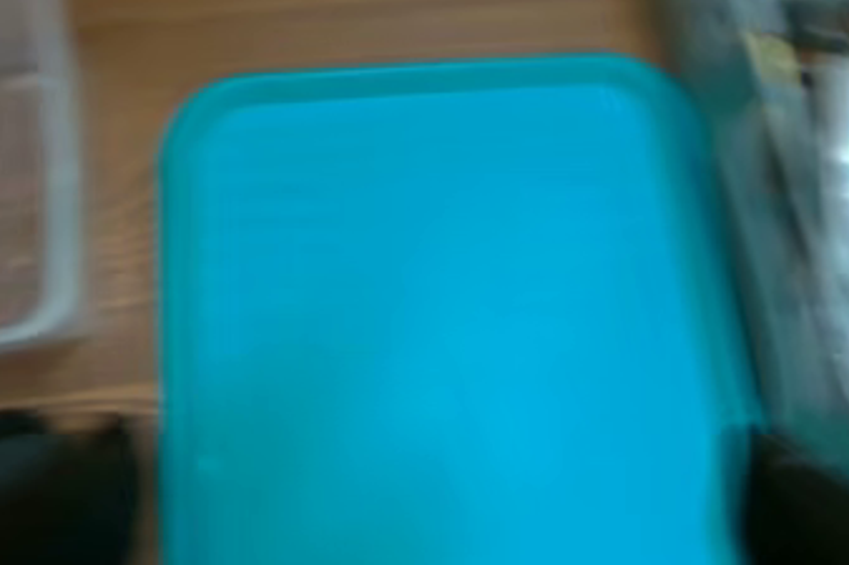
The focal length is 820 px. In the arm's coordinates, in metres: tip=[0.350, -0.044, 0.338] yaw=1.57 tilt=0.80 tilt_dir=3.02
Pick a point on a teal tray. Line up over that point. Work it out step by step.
Teal tray: pixel (465, 410)
Spot straight below the gripper: (349, 451)
Error right in the image ≈ 0.060 m
Error up in the image ≈ 0.021 m
Image right, in the arm's axes = (cos(yaw), sin(yaw)) = (cos(1.57), sin(1.57)) = (0.001, 1.000)
Image up, in the arm's axes = (-sin(yaw), cos(yaw)) = (-1.000, 0.001)
Move = error right × image right + error up × image up = 0.060 × (0.001, 1.000) + 0.021 × (-1.000, 0.001) = (-0.021, 0.060) m
New position = tip + move = (0.350, -0.044) + (-0.021, 0.060) = (0.329, 0.016) m
Length of the move = √((-0.021)² + 0.060²) = 0.064 m
Already lined up (within 0.02 m)? 0.064 ≥ 0.02, so no
